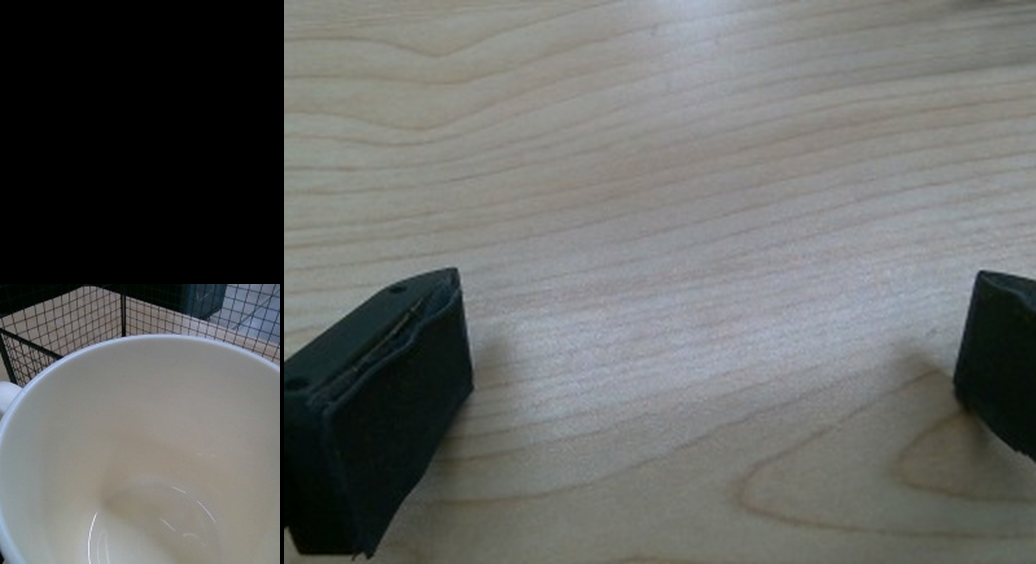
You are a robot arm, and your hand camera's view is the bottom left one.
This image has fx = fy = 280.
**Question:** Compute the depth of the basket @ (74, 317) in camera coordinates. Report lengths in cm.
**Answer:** 53.0

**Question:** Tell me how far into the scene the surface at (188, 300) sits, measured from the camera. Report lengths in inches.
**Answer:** 60.6

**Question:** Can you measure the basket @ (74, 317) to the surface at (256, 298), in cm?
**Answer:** 220.7

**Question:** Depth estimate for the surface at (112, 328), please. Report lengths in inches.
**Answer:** 19.5

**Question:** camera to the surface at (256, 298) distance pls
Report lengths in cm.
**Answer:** 229.1

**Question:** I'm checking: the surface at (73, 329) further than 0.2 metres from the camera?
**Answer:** Yes.

